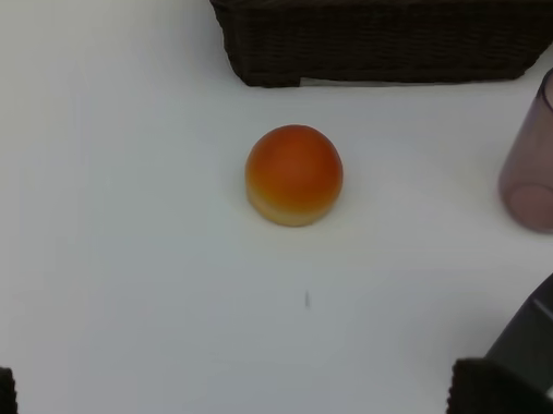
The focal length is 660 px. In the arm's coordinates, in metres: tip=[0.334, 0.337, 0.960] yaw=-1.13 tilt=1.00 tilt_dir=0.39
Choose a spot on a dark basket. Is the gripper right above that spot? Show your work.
Dark basket: pixel (382, 23)
Spot straight below the gripper: below the picture
Gap right in the picture ≈ 0.132 m
Gap up in the picture ≈ 0.330 m
Picture right, in the arm's axes = (cos(yaw), sin(yaw)) = (cos(-1.13), sin(-1.13)) = (0.427, -0.904)
Picture up, in the arm's axes = (-sin(yaw), cos(yaw)) = (0.904, 0.427)
Move = gap right · picture right + gap up · picture up = 0.132 · (0.427, -0.904) + 0.330 · (0.904, 0.427) = (0.355, 0.022) m
Goal = tip + move = (0.334, 0.337) + (0.355, 0.022) = (0.689, 0.359) m
Distance to move = √(0.355² + 0.022²) = 0.356 m
Lined up (within 0.02 m)? 0.356 ≥ 0.02, so no
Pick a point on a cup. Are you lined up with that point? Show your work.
Cup: pixel (531, 165)
Spot straight below the gripper: below the picture
Gap right in the picture ≈ 0.210 m
Gap up in the picture ≈ 0.214 m
Picture right, in the arm's axes = (cos(yaw), sin(yaw)) = (cos(-1.13), sin(-1.13)) = (0.427, -0.904)
Picture up, in the arm's axes = (-sin(yaw), cos(yaw)) = (0.904, 0.427)
Move = gap right · picture right + gap up · picture up = 0.210 · (0.427, -0.904) + 0.214 · (0.904, 0.427) = (0.283, -0.098) m
Goal = tip + move = (0.334, 0.337) + (0.283, -0.098) = (0.617, 0.239) m
Distance to move = √(0.283² + (-0.098)²) = 0.299 m
Lined up (within 0.02 m)? 0.299 ≥ 0.02, so no
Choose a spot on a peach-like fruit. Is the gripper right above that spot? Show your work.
Peach-like fruit: pixel (293, 173)
Spot straight below the gripper: below the picture
Gap right in the picture ≈ 0.067 m
Gap up in the picture ≈ 0.219 m
Picture right, in the arm's axes = (cos(yaw), sin(yaw)) = (cos(-1.13), sin(-1.13)) = (0.427, -0.904)
Picture up, in the arm's axes = (-sin(yaw), cos(yaw)) = (0.904, 0.427)
Move = gap right · picture right + gap up · picture up = 0.067 · (0.427, -0.904) + 0.219 · (0.904, 0.427) = (0.227, 0.033) m
Goal = tip + move = (0.334, 0.337) + (0.227, 0.033) = (0.561, 0.370) m
Distance to move = √(0.227² + 0.033²) = 0.229 m
Lined up (within 0.02 m)? 0.229 ≥ 0.02, so no
